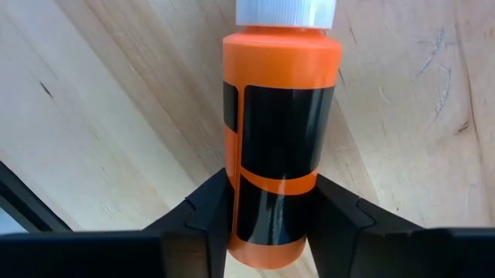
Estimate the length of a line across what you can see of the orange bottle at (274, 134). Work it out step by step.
True size ~ 2.9 cm
Opposite edges: (225, 134), (323, 134)
Size in pixels = 323 - 225 = 98 px
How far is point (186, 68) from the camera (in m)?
0.09
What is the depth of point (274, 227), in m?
0.08
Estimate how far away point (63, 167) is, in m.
0.11
